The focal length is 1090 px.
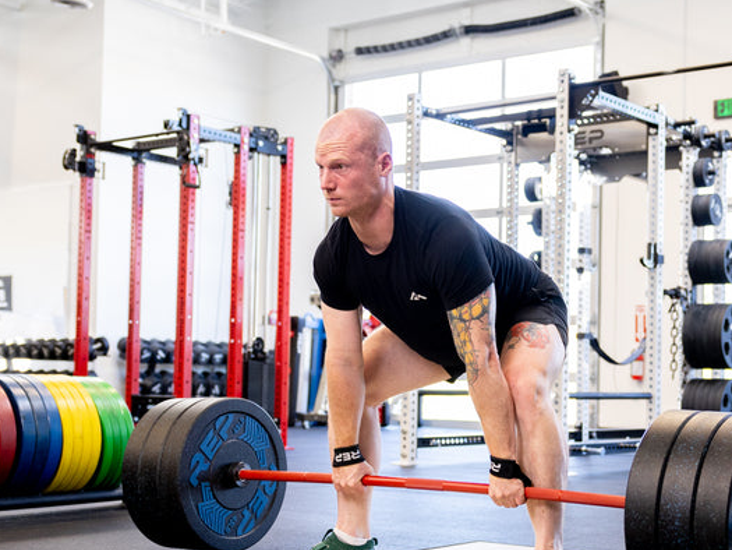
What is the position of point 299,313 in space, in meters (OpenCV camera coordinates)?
(-0.71, 0.41, 11.65)

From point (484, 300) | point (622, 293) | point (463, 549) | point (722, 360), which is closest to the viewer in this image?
point (484, 300)

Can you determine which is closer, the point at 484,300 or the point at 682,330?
the point at 484,300

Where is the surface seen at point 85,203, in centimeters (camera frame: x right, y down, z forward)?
(-176, -44, 704)

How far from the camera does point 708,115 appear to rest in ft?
30.2

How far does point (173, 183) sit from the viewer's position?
36.7ft

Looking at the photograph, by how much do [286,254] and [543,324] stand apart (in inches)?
188

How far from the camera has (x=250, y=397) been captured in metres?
6.97

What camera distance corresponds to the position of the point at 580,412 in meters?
7.46

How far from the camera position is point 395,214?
224 centimetres

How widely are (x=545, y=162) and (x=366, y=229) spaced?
4941 millimetres

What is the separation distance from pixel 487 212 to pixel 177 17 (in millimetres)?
3727

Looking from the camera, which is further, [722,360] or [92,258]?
[92,258]

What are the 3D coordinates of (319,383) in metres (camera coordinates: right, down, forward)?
(-0.42, 1.00, 10.02)

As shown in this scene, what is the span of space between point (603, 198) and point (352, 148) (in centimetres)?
788

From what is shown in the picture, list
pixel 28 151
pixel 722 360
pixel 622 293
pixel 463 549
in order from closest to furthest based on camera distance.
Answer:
pixel 463 549, pixel 722 360, pixel 622 293, pixel 28 151

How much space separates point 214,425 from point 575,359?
541cm

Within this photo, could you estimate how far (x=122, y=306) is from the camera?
34.8 feet

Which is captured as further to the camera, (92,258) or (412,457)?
(92,258)

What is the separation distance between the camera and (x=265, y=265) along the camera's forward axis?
11.1 m

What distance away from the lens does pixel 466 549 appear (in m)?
2.99

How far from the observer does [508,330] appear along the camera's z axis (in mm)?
2381

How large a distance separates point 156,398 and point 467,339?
163 inches
